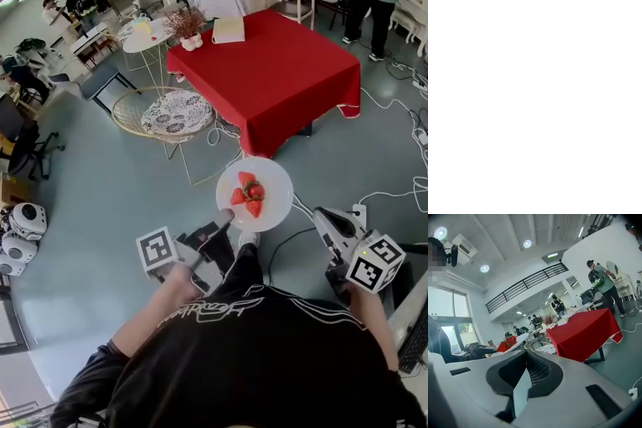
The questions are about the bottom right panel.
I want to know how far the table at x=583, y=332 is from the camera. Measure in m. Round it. 0.5
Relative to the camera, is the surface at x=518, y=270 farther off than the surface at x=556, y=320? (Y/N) Y.
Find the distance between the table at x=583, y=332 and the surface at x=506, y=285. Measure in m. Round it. 4.6
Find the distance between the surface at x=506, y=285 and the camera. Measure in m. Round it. 3.6
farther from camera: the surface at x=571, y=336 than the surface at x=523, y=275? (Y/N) N.
